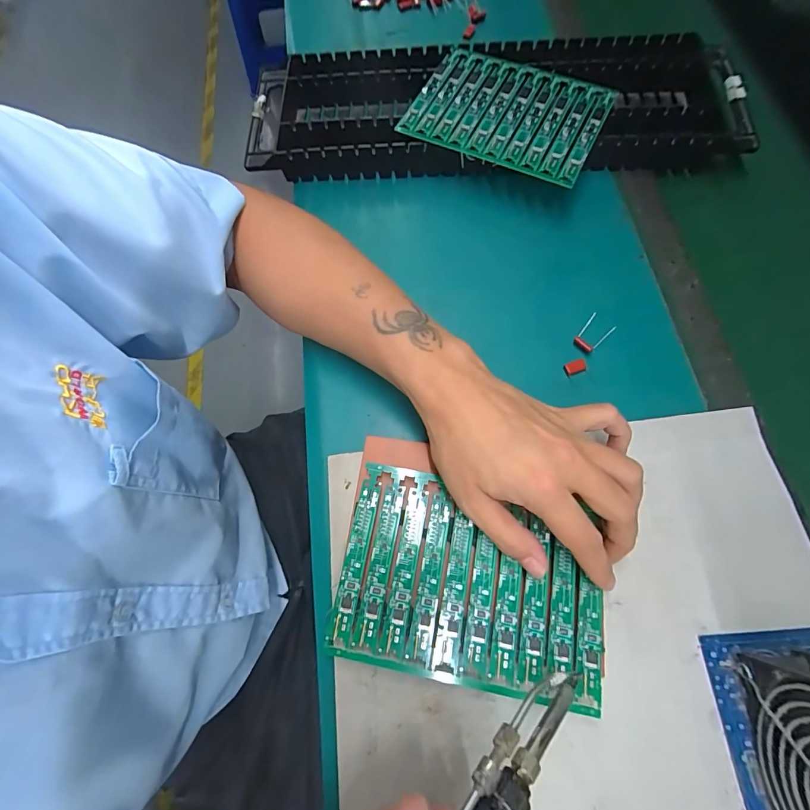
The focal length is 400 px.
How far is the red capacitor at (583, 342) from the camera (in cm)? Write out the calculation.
Edge pixels: (597, 313), (573, 344)
Physical size ≈ 3.2 cm
Apparent size = sqrt((597 - 573)^2 + (344 - 313)^2) = 39 px
Distance from the camera = focal length * physical size / apparent size = 400 * 3.2 / 39 = 32.8 cm
